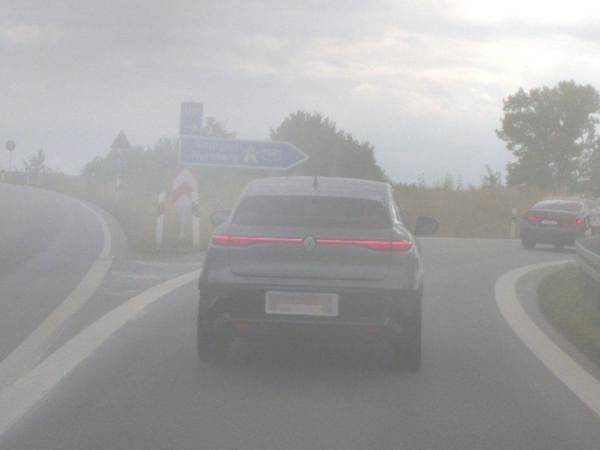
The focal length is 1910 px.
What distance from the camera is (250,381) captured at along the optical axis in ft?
45.4

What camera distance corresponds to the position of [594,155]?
36254 mm

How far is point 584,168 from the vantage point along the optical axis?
36277mm

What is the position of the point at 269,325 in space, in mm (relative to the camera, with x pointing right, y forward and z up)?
(-216, 13819, -723)

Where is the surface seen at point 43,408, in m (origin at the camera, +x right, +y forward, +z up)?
(-1.59, 11.84, -1.13)

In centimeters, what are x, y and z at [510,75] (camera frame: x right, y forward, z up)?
(403, 3649, 284)

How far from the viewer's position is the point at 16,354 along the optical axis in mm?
15264

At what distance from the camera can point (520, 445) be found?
36.1 feet

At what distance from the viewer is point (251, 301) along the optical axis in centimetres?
1386

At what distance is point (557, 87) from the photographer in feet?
119

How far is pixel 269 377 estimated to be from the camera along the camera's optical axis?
1375 cm

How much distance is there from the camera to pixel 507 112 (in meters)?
36.4
